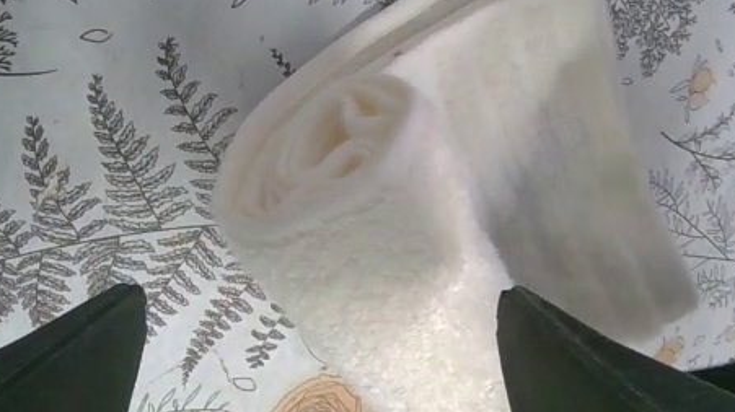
The lateral shift required before the jaws line up with the cream-white towel located at (437, 204) is 1 in right.
